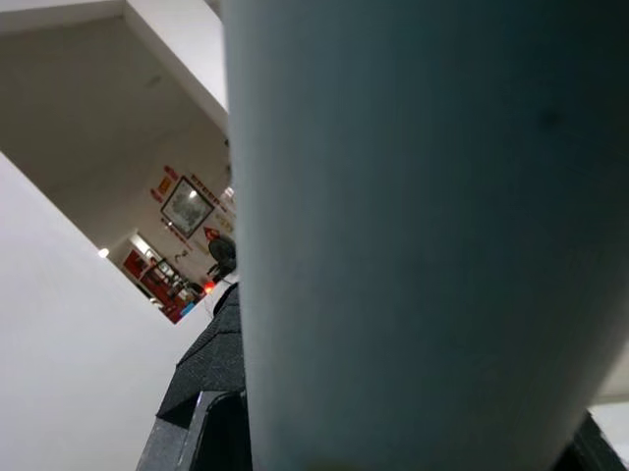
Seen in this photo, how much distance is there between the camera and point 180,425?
64mm

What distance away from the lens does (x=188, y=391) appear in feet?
0.219

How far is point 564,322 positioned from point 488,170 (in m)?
0.023

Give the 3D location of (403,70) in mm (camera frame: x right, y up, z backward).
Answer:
(8, 15, -37)

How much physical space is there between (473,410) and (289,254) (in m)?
0.032

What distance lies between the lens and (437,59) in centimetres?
3.6

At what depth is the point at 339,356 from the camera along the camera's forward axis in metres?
0.050

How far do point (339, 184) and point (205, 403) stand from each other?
44mm

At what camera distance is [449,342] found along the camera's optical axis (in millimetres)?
47

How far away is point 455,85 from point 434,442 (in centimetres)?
4.7

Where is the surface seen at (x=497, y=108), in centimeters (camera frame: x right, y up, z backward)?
(1.7, 1.2, -3.7)

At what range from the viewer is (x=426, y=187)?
0.040 m

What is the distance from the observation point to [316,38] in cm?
4.0

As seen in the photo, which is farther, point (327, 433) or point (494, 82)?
point (327, 433)

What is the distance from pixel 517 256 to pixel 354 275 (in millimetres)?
17

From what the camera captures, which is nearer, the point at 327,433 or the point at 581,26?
the point at 581,26

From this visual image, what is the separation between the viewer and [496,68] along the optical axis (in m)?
0.036

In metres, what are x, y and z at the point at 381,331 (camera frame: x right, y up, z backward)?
(0.008, -0.012, -0.047)

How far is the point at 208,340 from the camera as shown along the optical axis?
0.248 ft

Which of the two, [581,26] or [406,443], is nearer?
[581,26]
